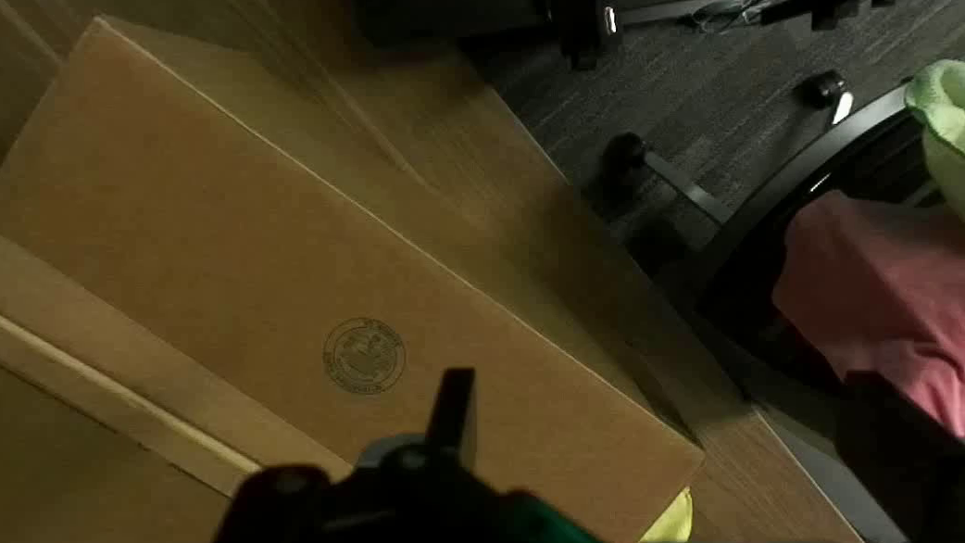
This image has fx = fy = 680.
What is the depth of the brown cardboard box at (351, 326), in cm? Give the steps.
Real span ≈ 45.2 cm
Edge pixels: (27, 123), (655, 517)
Span in pixels = √((655 - 27)² + (517 - 123)²) = 741 px
Distance = focal length × real span / span in pixels = 680 × 45.2 / 741 = 41.5 cm
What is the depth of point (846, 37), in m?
1.398
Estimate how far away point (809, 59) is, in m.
1.403
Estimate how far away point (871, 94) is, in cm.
143.4
